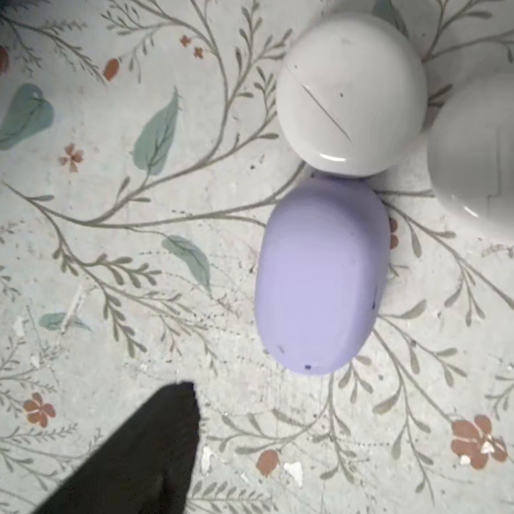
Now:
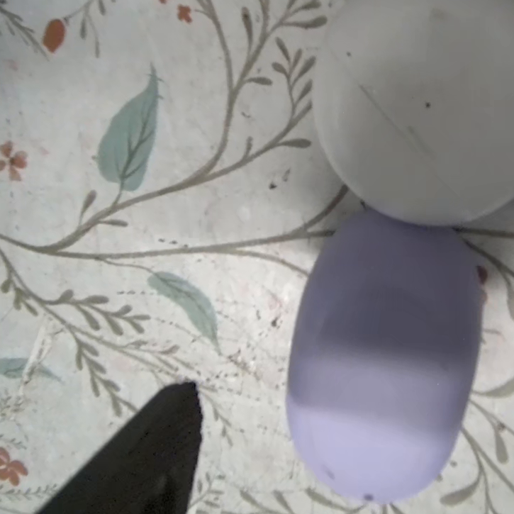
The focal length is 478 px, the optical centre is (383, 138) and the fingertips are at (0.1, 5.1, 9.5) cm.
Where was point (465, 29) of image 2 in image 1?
[361, 49]
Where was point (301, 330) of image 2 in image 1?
[264, 260]
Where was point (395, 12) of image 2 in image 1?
[322, 42]
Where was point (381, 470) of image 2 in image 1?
[315, 346]
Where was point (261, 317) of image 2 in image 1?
[242, 266]
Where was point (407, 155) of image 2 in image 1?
[332, 128]
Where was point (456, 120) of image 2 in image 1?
[359, 103]
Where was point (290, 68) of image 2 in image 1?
[265, 86]
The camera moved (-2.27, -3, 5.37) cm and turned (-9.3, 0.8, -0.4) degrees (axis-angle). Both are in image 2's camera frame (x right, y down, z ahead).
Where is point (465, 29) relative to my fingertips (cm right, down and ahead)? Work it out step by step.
In image 1: (361, 49)
Lens distortion: small
With the camera's turn undone = (361, 49) rotated by (9.3, -0.8, 0.4) degrees = (354, -35)
Shift in x = 354 - 465 = -111 px
Pixels from centre = 354 - 383 = -29 px
Depth = (focal length * move right - pixels from centre * move ahead) / shift = (478 * (-2.27) - (-29) * 5.37) / (-111) = (-1085.06 - (-155.73)) / (-111) = -929.33 / (-111) = 8.4 cm
Right of the camera = (x - centre x) * depth / focal length = (465 - 383) * 8.4 / 478 = 1.4 cm
Down from the camera = (y - centre y) * depth / focal length = (29 - 138) * 8.4 / 478 = -1.9 cm
Offset = (right, down, depth) - fingertips = (1.4, -1.9, 8.4) - (0.1, 5.1, 9.5) = (1.3, -7.0, -1.1) cm
Between the fingers? no
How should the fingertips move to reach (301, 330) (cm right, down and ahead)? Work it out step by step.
In image 1: (264, 260)
Lens distortion: small
With the camera's turn undone = (264, 260) rotated by (9.3, -0.8, 0.4) degrees = (260, 179)
Shift in y = 179 - 330 = -151 px
Pixels from centre = 179 - 138 = 41 px
Depth = (focal length * move down - pixels from centre * move ahead) / shift = (478 * (-3) - 41 * 5.37) / (-151) = (-1434 - 220.17) / (-151) = -1654.17 / (-151) = 11.0 cm
Right of the camera: about -1.9 cm
Down from the camera: about 4.1 cm
Offset = (right, down, depth) - fingertips = (-1.9, 4.1, 11.0) - (0.1, 5.1, 9.5) = (-2.0, -1.0, 1.5) cm
Between the fingers? no
